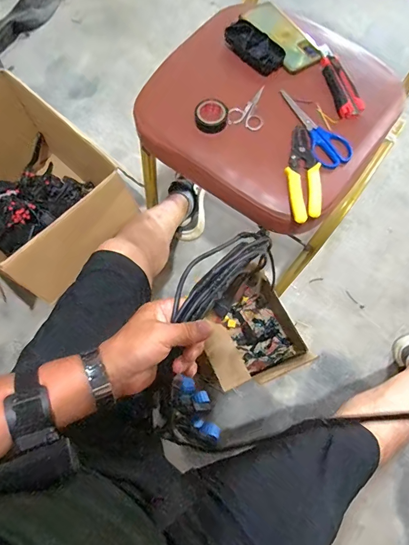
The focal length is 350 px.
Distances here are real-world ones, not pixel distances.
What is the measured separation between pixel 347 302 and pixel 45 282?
743 millimetres

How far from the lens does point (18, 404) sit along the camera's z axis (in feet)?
1.008

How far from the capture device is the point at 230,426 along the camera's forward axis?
83.0 centimetres

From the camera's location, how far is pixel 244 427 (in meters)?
0.831

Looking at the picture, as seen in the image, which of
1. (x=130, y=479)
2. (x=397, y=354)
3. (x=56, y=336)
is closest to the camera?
(x=130, y=479)

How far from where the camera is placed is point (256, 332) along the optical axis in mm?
883

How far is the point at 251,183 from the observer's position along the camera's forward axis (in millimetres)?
557

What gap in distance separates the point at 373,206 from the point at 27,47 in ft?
4.091

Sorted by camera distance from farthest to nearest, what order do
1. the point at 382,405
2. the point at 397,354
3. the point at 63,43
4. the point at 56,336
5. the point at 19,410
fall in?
the point at 63,43
the point at 397,354
the point at 382,405
the point at 56,336
the point at 19,410

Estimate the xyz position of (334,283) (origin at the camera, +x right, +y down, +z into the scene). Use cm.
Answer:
(35.1, 2.9, 95.2)

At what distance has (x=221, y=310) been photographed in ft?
2.702

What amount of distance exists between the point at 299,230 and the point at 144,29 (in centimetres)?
106.5

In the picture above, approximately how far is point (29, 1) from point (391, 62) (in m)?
1.251

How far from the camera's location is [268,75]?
59.2 cm

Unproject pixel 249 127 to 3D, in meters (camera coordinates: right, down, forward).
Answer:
(0.072, -0.232, 0.562)

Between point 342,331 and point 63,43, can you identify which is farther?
point 63,43

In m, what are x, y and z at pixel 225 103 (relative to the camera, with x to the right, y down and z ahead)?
(0.033, -0.270, 0.561)

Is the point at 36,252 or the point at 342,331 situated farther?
the point at 342,331

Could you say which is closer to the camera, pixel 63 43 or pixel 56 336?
pixel 56 336

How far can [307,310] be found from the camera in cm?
92.3

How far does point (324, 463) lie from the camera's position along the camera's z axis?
1.708ft

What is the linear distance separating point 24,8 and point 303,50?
1.095 metres

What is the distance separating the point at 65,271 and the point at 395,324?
2.670 feet
